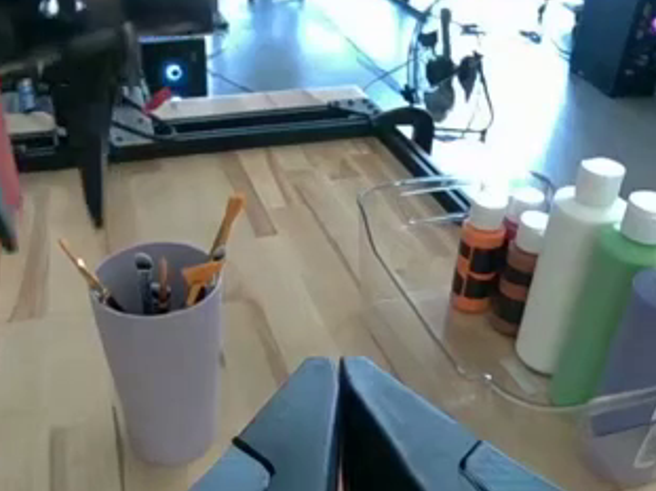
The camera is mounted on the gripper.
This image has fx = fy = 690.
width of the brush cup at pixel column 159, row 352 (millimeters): 65
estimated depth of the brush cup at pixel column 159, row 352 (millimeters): 379
